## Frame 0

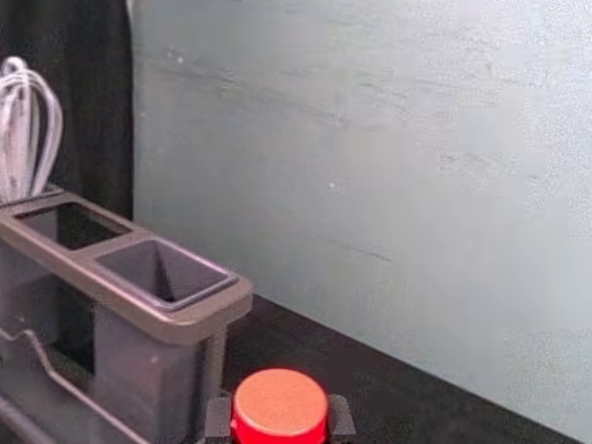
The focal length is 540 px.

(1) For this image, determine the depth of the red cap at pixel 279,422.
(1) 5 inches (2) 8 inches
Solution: (1)
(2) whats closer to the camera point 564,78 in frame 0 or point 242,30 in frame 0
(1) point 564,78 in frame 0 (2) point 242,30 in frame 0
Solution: (1)
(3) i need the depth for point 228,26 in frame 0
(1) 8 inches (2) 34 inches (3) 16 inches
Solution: (2)
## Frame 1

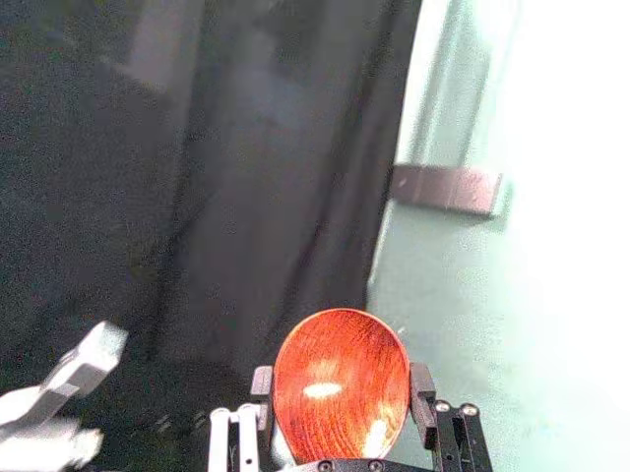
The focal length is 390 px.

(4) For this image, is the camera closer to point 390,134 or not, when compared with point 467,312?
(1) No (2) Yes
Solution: (1)
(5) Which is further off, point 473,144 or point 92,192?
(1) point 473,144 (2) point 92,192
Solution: (1)
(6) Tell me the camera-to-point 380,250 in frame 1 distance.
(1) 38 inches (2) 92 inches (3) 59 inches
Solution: (1)
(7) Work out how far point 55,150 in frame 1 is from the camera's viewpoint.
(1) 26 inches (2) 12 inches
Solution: (1)
